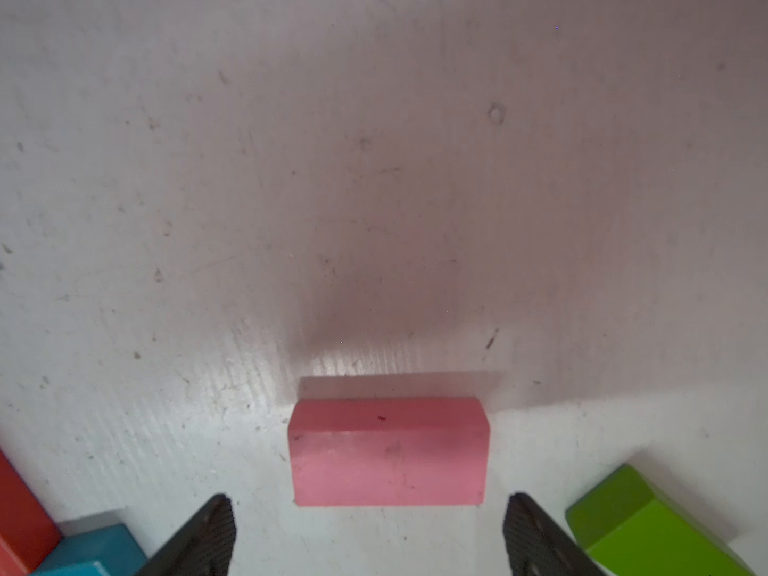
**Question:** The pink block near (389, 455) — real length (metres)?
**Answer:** 0.061 metres.

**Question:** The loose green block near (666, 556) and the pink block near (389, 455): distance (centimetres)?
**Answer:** 10.3 centimetres.

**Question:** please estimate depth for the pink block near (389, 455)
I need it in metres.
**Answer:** 0.110 metres.

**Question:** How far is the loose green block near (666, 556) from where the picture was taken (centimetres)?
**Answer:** 12.2 centimetres.

